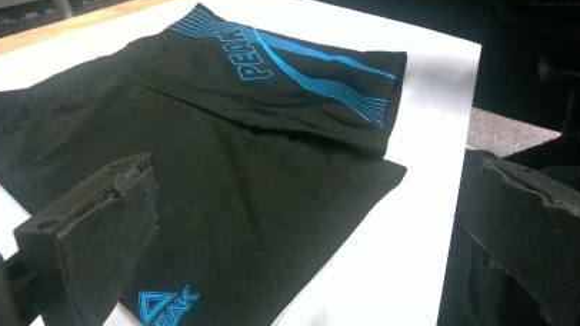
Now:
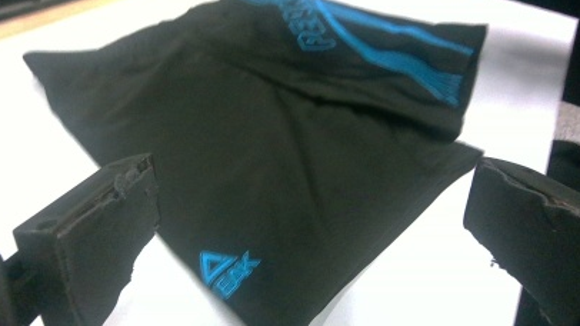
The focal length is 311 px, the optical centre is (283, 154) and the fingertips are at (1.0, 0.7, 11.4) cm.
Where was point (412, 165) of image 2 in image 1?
[345, 184]
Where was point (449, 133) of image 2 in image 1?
[377, 153]
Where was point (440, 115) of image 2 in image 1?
[369, 136]
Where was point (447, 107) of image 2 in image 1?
[375, 130]
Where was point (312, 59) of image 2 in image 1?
[250, 89]
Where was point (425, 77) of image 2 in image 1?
[354, 102]
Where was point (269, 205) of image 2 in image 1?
[208, 237]
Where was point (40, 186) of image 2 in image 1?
out of view
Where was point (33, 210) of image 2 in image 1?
out of view
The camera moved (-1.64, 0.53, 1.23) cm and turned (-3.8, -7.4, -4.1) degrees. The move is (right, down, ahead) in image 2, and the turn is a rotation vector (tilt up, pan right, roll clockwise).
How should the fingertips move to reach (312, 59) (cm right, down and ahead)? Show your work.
In image 1: (250, 89)
Lens distortion: small
Corrected for the turn = (250, 89) rotated by (3.8, 7.4, 4.1) degrees = (296, 67)
Parallax in x = 296 - 312 = -16 px
Pixels from centre = 296 - 283 = 13 px
Depth = (focal length * move right - pixels from centre * move ahead) / parallax = (311 * (-1.64) - 13 * 1.23) / (-16) = (-510.04 - 15.99) / (-16) = -526.03 / (-16) = 32.9 cm
Right of the camera = (x - centre x) * depth / focal length = (312 - 283) * 32.9 / 311 = 3.1 cm
Down from the camera = (y - centre y) * depth / focal length = (59 - 154) * 32.9 / 311 = -10.0 cm
From the fingertips = (right, down, depth) - fingertips = (3.1, -10.0, 32.9) - (1.0, 0.7, 11.4) = (2.1, -10.7, 21.5) cm
Between the fingers? no
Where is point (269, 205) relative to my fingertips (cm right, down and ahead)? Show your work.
In image 1: (208, 237)
Lens distortion: small
Corrected for the turn = (208, 237) rotated by (3.8, 7.4, 4.1) degrees = (245, 210)
Parallax in x = 245 - 269 = -24 px
Pixels from centre = 245 - 283 = -38 px
Depth = (focal length * move right - pixels from centre * move ahead) / parallax = (311 * (-1.64) - (-38) * 1.23) / (-24) = (-510.04 - (-46.74)) / (-24) = -463.3 / (-24) = 19.3 cm
Right of the camera = (x - centre x) * depth / focal length = (269 - 283) * 19.3 / 311 = -0.9 cm
Down from the camera = (y - centre y) * depth / focal length = (205 - 154) * 19.3 / 311 = 3.2 cm
From the fingertips = (right, down, depth) - fingertips = (-0.9, 3.2, 19.3) - (1.0, 0.7, 11.4) = (-1.9, 2.5, 7.9) cm
Between the fingers? no
